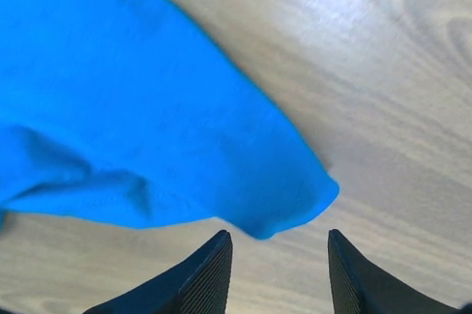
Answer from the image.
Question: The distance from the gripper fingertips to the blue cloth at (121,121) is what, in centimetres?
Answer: 8 cm

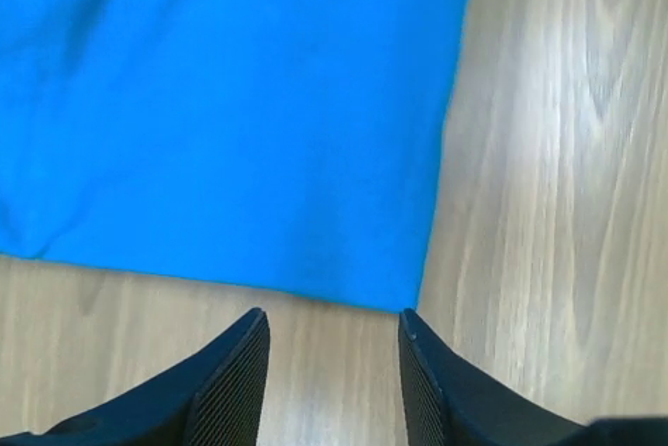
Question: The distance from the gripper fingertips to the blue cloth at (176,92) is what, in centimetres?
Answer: 13 cm

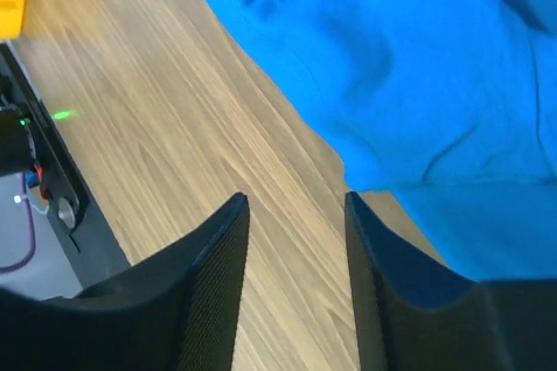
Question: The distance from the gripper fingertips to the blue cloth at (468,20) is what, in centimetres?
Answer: 8 cm

